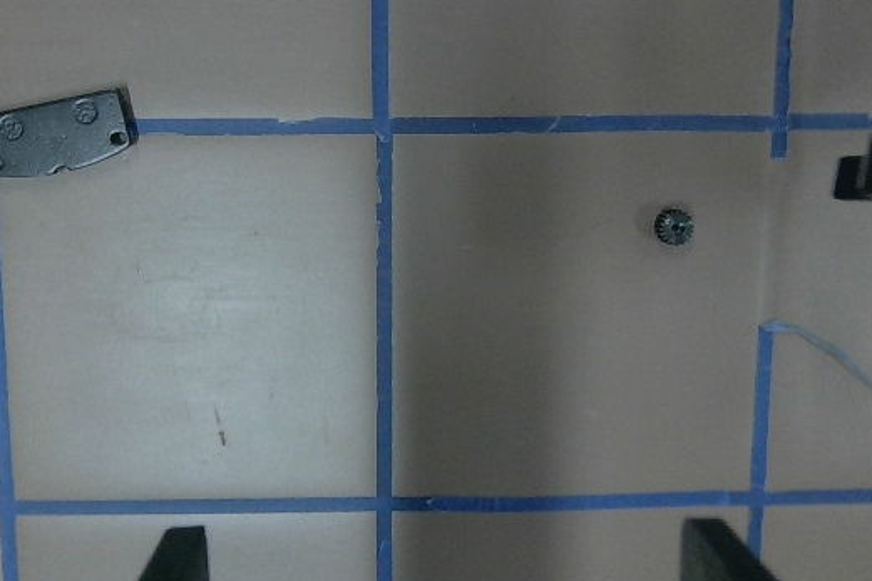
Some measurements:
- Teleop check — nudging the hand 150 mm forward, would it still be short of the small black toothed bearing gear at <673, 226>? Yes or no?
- yes
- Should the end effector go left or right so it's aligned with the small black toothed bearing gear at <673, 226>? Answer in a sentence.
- In this image, the small black toothed bearing gear at <673, 226> sits on the gripper's right.
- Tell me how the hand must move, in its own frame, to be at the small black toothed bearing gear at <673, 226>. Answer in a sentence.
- The TCP reaches the small black toothed bearing gear at <673, 226> after a tool-frame translation of 165 mm right, 41 mm up and 323 mm forward.
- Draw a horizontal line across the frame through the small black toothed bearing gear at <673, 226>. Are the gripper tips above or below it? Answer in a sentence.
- The gripper tips appear below the small black toothed bearing gear at <673, 226> in the frame.
